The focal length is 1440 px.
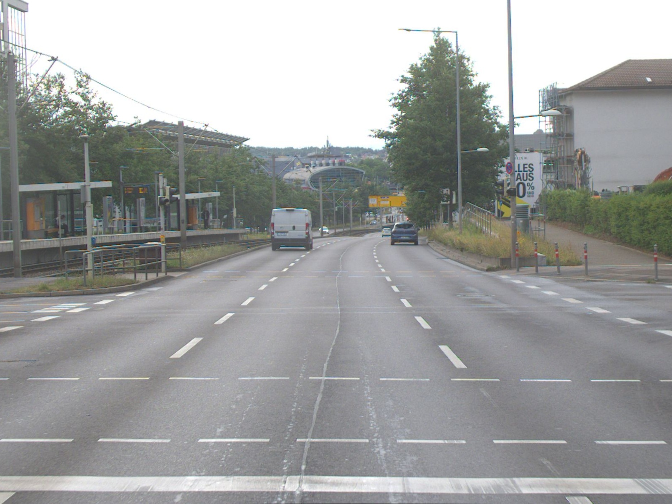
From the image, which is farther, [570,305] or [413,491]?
[570,305]

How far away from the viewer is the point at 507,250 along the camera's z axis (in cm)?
4806

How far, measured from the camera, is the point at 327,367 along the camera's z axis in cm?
1522

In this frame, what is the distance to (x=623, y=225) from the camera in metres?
63.3

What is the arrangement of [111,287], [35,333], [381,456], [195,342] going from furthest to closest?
[111,287]
[35,333]
[195,342]
[381,456]

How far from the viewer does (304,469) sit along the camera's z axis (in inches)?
356

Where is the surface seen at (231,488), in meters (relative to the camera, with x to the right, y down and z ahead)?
(-0.61, 1.36, 8.33)

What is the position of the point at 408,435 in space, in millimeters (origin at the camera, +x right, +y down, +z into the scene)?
(536, 1339, 10585)

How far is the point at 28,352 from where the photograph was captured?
17.1 meters

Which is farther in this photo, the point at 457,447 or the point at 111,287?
the point at 111,287

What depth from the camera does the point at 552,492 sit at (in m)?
8.33

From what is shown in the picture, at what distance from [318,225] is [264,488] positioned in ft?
220

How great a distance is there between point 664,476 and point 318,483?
2.15m

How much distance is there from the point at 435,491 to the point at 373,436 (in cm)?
218

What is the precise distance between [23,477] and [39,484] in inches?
11.2

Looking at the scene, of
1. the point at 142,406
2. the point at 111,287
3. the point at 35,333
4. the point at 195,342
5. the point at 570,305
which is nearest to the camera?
the point at 142,406

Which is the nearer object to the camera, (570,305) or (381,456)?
(381,456)

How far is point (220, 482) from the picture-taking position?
8.61m

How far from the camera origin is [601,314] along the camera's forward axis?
24.8 metres

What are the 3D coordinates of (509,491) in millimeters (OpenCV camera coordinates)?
(1006, 1379, 8328)

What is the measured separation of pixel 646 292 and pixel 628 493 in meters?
24.5

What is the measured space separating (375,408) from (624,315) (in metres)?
13.5

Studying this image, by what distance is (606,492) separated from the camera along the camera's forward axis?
8.28m
